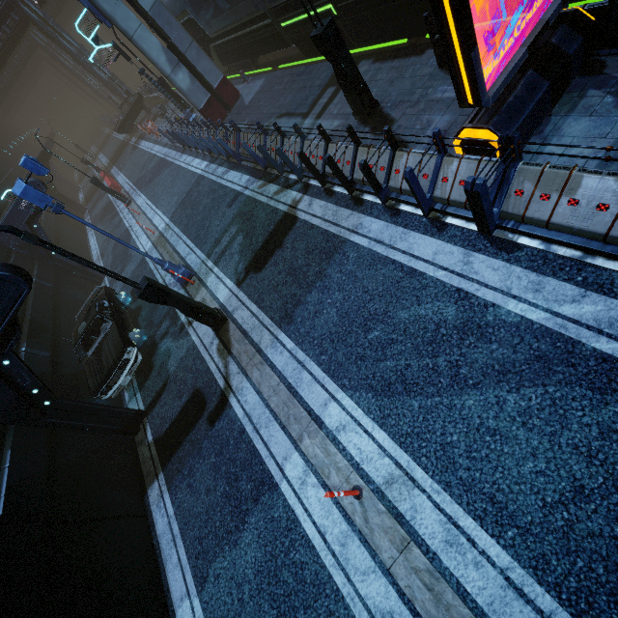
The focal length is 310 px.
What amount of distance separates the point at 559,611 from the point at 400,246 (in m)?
5.70

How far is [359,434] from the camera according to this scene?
5.52m

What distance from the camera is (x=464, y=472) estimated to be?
4.39m

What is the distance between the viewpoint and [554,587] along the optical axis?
3.50 m

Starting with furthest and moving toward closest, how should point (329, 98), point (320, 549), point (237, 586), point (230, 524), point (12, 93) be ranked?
1. point (12, 93)
2. point (329, 98)
3. point (230, 524)
4. point (237, 586)
5. point (320, 549)

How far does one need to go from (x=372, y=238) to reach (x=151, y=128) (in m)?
25.9

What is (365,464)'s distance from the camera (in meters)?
5.27

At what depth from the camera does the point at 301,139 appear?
9195mm

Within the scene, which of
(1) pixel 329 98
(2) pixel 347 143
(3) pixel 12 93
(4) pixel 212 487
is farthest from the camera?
(3) pixel 12 93

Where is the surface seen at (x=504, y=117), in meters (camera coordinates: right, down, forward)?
(3.31, -3.25, 5.24)

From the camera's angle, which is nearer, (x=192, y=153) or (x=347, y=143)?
(x=347, y=143)

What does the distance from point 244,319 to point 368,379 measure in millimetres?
4301

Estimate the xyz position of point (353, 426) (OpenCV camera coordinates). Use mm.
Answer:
(819, 2140, 5637)

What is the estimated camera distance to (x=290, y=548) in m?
5.45

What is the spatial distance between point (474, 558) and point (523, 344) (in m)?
2.95

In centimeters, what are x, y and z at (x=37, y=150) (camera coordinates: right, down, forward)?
(-4310, -2519, 4900)

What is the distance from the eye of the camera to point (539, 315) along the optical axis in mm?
4605

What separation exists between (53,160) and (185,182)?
50.8 metres

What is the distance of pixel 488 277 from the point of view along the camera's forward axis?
526cm

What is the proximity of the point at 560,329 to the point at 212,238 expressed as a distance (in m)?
10.9

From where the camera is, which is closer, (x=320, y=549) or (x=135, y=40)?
(x=320, y=549)

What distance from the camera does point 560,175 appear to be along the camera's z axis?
4.52 metres

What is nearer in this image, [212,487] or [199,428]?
[212,487]
